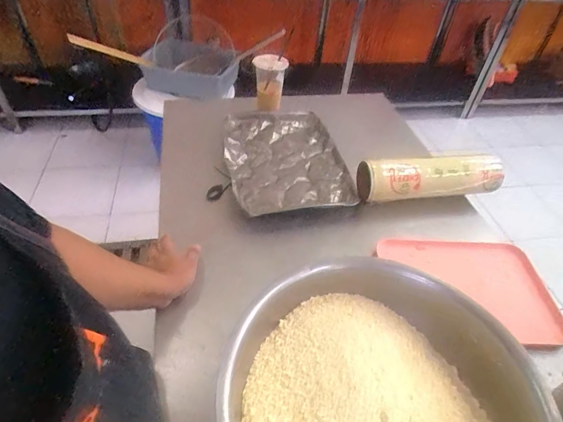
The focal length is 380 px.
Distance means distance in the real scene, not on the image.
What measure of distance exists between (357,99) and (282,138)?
0.384 metres

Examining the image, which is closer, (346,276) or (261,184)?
(346,276)

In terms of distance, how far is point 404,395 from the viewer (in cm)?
46.5

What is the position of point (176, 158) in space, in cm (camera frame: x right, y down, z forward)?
(-26.6, -13.4, 95.8)

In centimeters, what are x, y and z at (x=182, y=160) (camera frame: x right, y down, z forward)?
(-25.1, -12.7, 95.1)

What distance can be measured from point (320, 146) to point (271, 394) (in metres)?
0.691

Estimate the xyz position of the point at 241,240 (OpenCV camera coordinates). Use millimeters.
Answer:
(-82, 60, 763)

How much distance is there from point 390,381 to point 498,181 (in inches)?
23.52

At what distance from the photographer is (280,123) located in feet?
3.497

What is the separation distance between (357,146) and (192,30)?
1.412 m

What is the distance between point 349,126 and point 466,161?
0.526 meters

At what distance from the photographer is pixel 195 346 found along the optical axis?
0.596 m

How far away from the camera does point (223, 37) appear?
2.058 meters

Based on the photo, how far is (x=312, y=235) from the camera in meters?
0.774

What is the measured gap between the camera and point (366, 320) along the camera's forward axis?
1.825ft

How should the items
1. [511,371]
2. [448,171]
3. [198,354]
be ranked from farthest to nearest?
1. [448,171]
2. [198,354]
3. [511,371]

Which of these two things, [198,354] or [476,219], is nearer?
[198,354]

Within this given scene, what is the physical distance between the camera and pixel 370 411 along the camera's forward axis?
0.443 meters

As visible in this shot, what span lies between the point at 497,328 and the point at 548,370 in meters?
0.218

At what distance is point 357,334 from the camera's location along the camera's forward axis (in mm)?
530

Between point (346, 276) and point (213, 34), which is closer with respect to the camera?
point (346, 276)

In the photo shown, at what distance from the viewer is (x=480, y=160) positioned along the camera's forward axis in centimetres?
87.9

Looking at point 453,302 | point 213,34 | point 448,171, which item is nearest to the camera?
point 453,302
